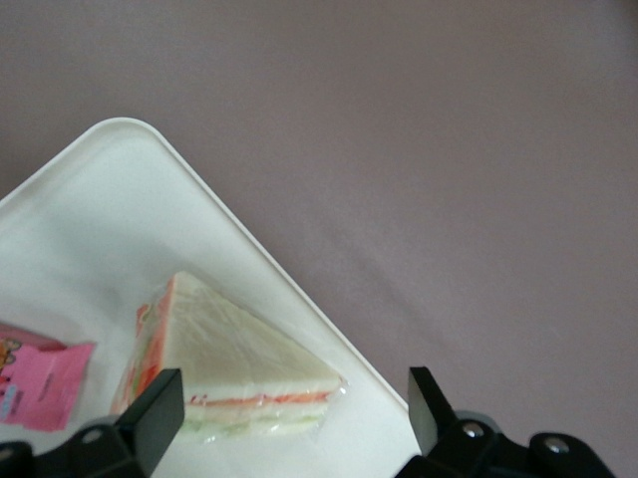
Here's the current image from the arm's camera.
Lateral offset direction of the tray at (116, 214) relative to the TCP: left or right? left
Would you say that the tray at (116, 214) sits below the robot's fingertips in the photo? no
